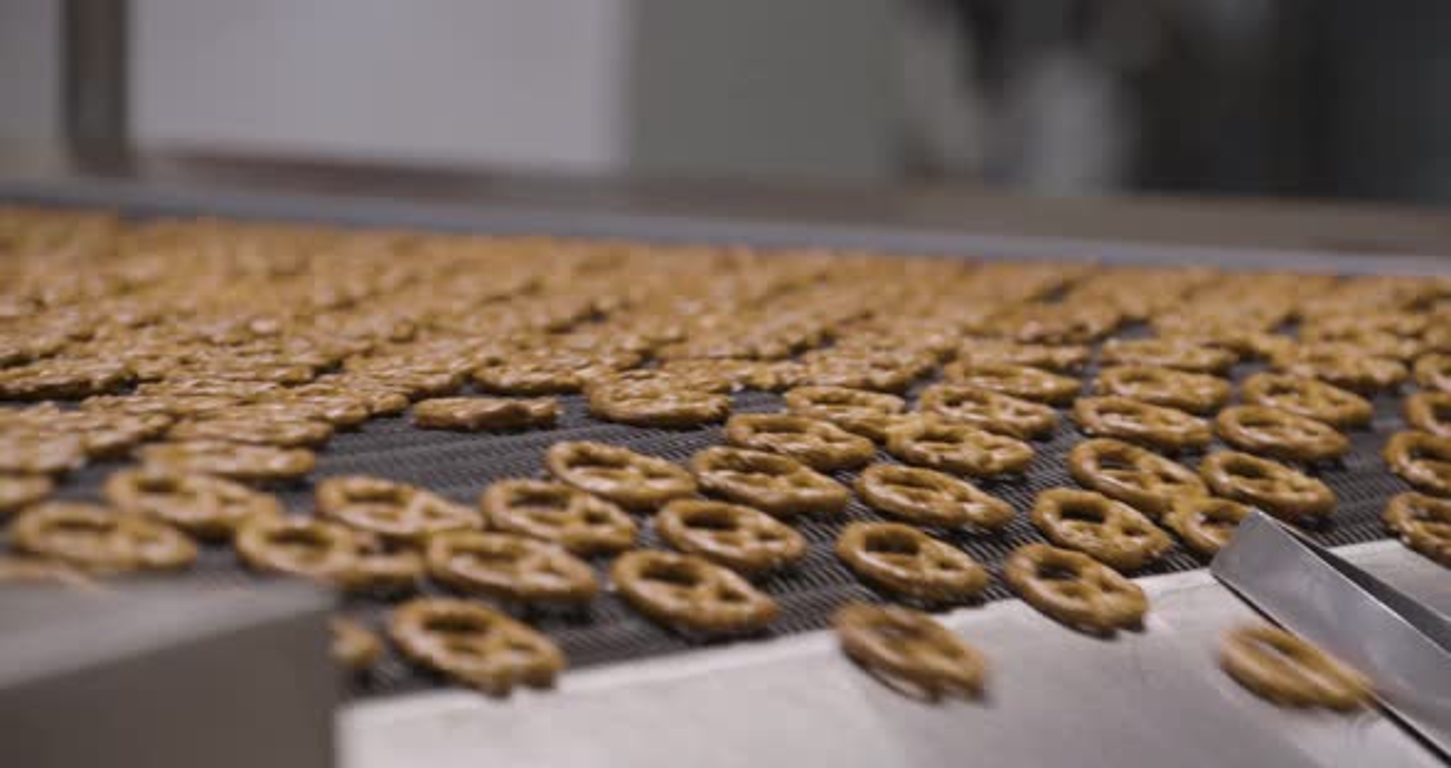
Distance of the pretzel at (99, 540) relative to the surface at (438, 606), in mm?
~89 mm
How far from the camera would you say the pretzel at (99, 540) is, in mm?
~570 mm
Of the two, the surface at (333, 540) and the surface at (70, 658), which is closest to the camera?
the surface at (70, 658)
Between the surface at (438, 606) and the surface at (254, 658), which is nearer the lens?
the surface at (254, 658)
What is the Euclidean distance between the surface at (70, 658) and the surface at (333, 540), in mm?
~135 mm
